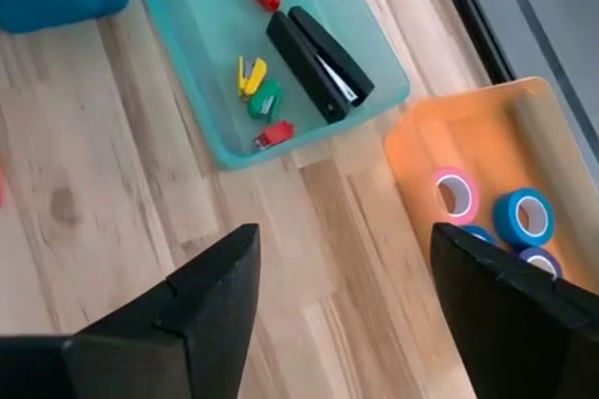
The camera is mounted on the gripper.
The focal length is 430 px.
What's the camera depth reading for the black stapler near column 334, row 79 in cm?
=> about 42.6 cm
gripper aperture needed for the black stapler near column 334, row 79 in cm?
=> about 5.3 cm
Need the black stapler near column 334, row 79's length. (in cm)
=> about 11.7 cm
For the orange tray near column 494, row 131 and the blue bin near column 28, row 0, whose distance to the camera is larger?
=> the orange tray
